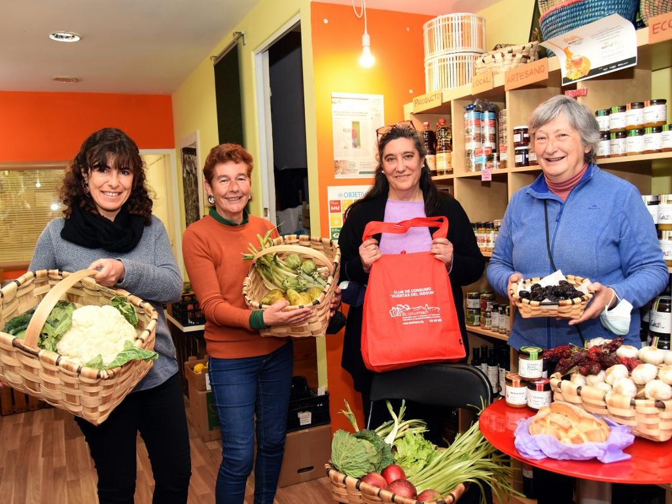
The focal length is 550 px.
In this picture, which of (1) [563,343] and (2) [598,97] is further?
(2) [598,97]

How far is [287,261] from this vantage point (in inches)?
80.0

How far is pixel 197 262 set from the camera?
1.92 m

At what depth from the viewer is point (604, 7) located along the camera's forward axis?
210 cm

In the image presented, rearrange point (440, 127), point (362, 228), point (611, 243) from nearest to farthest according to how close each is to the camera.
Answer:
1. point (611, 243)
2. point (362, 228)
3. point (440, 127)

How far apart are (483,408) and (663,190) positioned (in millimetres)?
1435

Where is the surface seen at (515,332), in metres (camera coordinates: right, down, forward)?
(0.65, 0.29, 2.03)

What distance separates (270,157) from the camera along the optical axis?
3.95 meters

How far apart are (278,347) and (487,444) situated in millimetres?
818

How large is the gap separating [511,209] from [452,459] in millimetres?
916

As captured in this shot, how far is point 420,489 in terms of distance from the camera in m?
1.48

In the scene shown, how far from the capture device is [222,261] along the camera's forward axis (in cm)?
197

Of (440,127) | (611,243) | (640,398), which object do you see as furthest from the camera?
(440,127)

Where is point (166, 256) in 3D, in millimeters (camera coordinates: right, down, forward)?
(-550, 14, 1750)

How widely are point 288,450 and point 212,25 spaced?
3.03 metres

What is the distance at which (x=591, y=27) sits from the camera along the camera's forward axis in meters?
2.11

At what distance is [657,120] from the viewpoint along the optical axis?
2.02 meters

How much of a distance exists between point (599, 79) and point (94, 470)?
327 centimetres

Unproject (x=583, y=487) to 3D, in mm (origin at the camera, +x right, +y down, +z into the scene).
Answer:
(607, 579, 1378)

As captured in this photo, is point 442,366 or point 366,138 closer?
point 442,366

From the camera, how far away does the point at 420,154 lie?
2072 millimetres

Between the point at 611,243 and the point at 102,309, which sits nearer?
the point at 102,309

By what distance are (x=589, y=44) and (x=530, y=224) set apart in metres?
0.81
